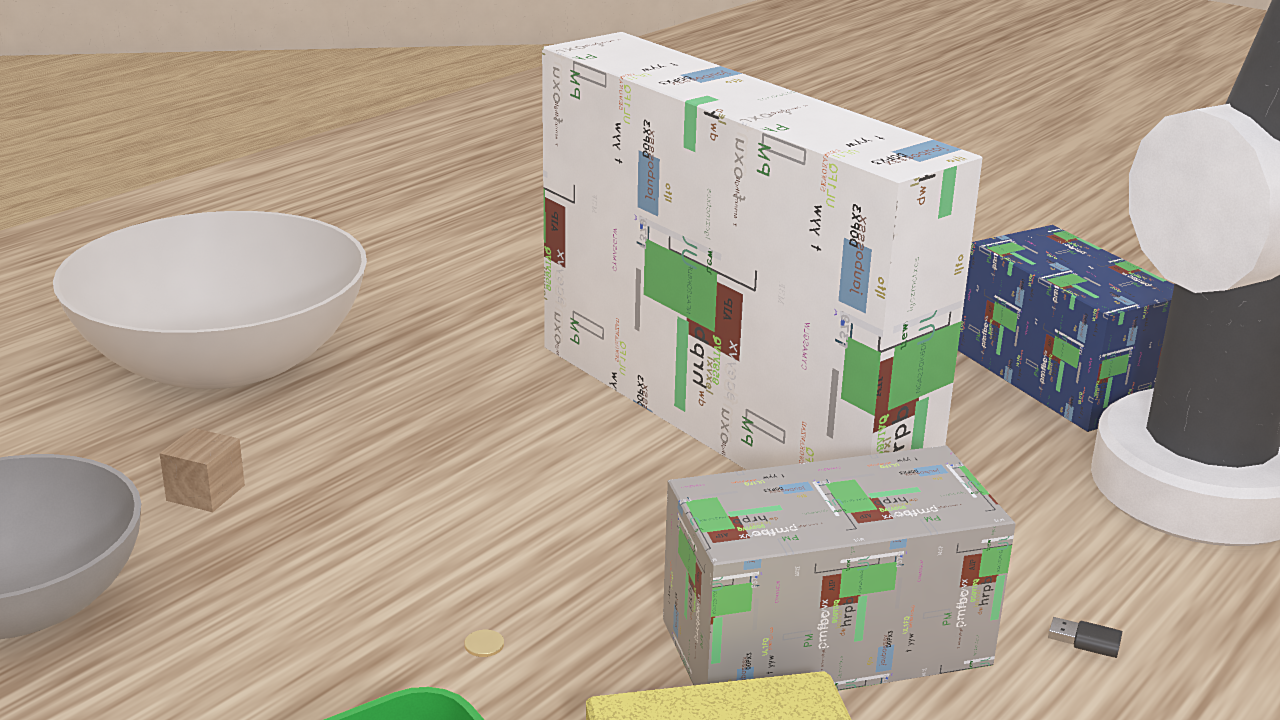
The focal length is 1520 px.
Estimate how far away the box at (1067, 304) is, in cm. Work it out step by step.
Actual size ≈ 10.0 cm
Opposite edges: (1024, 392), (1096, 246)
Apparent size = √((1096 - 1024)² + (392 - 246)²) = 163 px
Depth = focal length · actual size / apparent size = 1520 · 10.0 / 163 = 93.3 cm
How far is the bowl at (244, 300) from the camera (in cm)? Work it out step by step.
Actual size ≈ 17.5 cm
Opposite edges: (59, 300), (354, 300)
Apparent size = 354 - 59 = 295 px
Depth = focal length · actual size / apparent size = 1520 · 17.5 / 295 = 90.2 cm
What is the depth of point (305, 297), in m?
0.983
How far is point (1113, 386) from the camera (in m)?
0.880
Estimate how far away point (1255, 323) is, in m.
0.749
